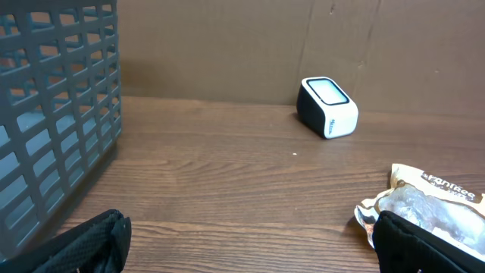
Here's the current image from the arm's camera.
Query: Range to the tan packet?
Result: That's 12.2in.
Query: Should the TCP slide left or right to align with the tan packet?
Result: Hmm, right.
